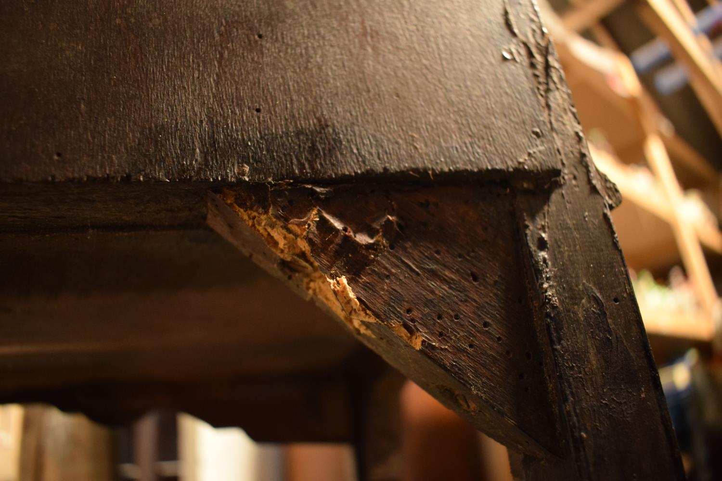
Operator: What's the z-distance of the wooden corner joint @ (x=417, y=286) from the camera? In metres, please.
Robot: 0.170 metres
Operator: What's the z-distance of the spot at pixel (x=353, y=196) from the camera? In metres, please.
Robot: 0.172 metres
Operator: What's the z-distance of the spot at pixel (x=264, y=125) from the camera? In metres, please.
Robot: 0.169 metres
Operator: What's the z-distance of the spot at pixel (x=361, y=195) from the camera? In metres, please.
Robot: 0.173 metres
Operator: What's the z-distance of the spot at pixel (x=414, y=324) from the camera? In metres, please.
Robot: 0.167 metres
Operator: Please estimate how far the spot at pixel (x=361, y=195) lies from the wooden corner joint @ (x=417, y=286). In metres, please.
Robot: 0.029 metres
